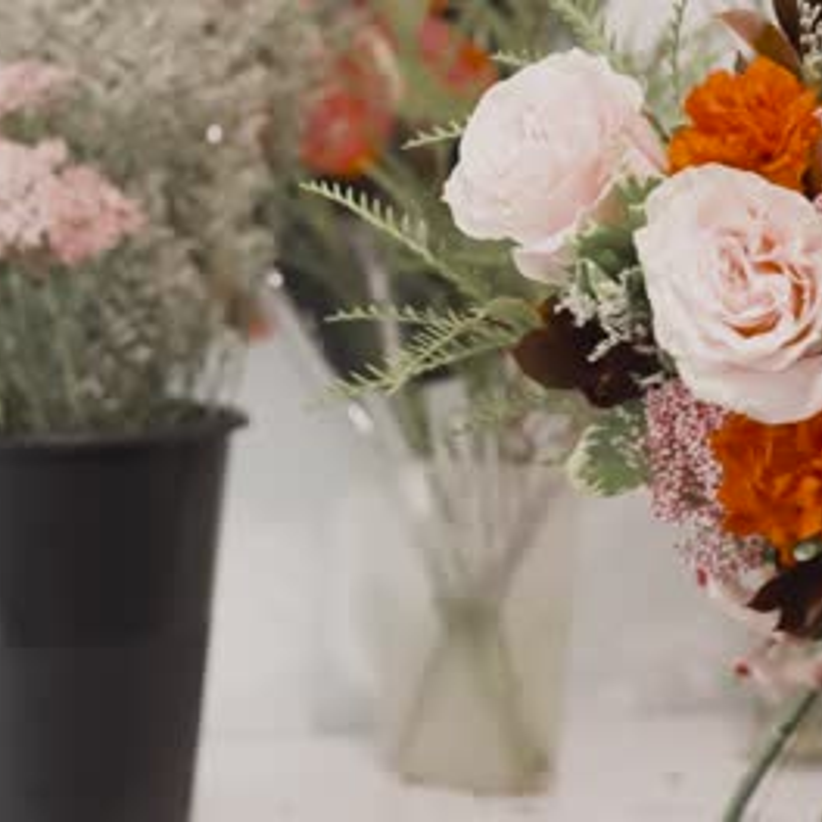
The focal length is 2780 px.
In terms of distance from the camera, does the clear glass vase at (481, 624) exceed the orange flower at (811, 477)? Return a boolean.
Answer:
true
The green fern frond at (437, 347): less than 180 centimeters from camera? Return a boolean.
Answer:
true
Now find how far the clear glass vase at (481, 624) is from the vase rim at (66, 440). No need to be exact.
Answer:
about 31 centimeters
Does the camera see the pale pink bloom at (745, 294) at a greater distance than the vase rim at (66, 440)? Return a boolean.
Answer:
false
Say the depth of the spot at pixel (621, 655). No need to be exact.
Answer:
about 163 centimeters
